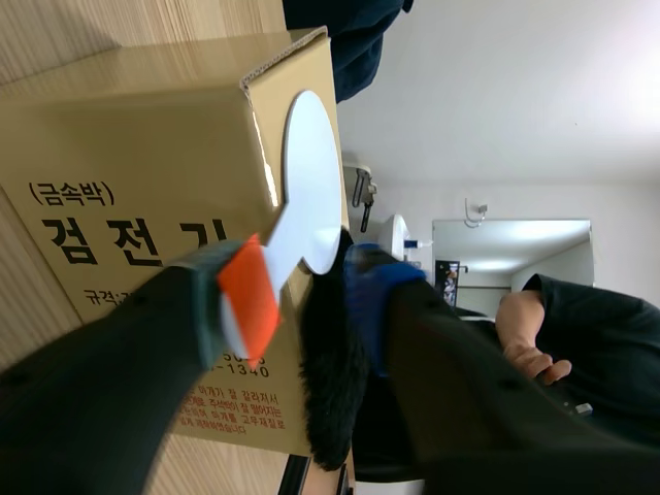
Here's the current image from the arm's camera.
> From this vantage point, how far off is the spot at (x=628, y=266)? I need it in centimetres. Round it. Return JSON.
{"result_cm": 215}
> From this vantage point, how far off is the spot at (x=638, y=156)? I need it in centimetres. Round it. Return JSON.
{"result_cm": 183}
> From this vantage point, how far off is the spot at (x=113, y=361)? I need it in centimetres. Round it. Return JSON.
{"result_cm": 6}
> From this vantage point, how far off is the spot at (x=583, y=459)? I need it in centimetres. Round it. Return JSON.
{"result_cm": 5}
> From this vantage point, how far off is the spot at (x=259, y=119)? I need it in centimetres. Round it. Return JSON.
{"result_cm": 11}
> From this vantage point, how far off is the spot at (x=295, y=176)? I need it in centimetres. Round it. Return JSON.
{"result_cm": 13}
